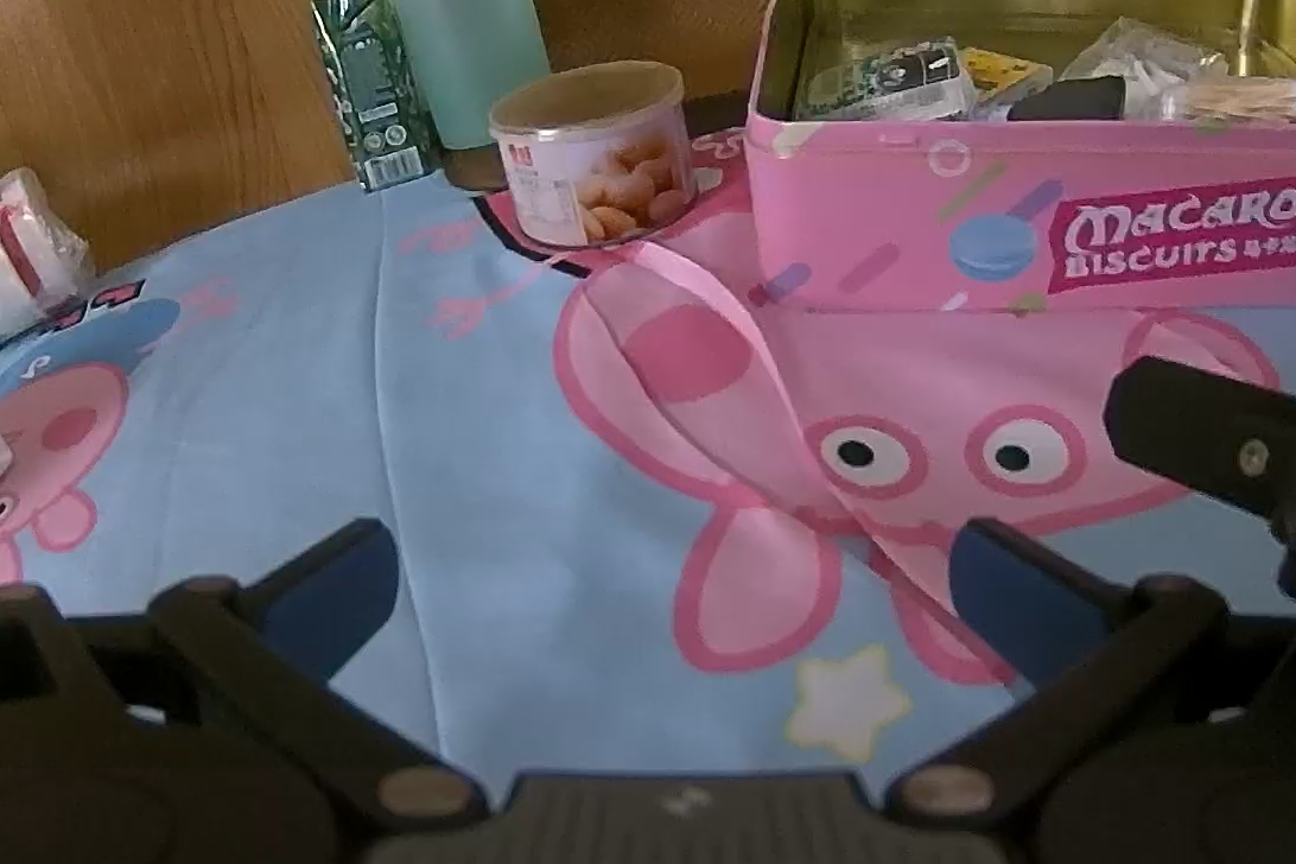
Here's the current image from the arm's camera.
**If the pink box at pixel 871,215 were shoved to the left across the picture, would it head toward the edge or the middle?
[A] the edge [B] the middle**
B

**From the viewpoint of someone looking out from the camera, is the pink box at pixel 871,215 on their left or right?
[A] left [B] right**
B

